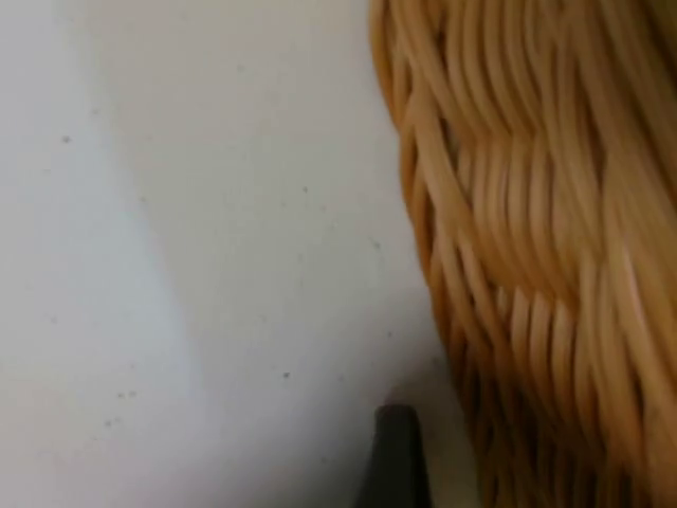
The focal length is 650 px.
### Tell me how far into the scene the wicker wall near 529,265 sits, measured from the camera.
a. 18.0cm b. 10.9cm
b.

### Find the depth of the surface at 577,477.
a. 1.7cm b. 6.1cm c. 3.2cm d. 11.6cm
d.

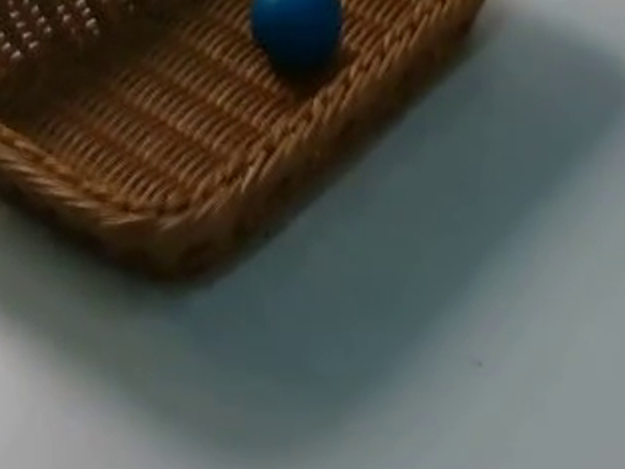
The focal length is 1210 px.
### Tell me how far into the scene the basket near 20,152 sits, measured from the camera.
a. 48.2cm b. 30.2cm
a.

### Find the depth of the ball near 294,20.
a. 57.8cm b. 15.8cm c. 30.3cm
a.

